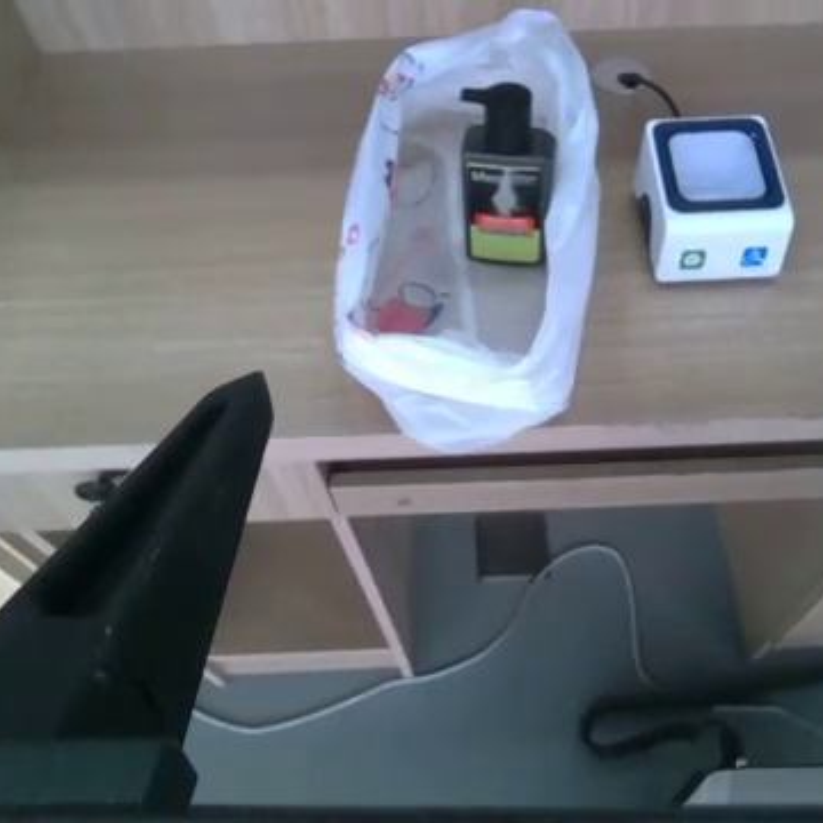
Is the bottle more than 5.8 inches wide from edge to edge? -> No.
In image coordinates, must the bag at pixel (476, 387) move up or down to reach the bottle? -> Up.
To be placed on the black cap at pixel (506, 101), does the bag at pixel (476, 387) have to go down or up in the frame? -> Up.
